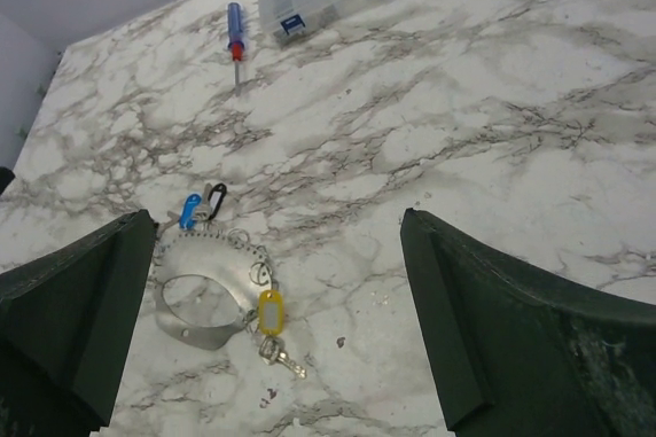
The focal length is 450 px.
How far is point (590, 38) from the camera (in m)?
0.420
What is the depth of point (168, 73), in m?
0.721
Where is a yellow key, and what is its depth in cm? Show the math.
Pixel: (270, 302)
Edge pixels: (271, 290), (271, 335)
Size in the image = 335 - 290 = 45 px
Physical size ≈ 4.3 cm
Distance = focal length * physical size / size in the image = 450 * 4.3 / 45 = 43.0 cm
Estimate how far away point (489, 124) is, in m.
0.427
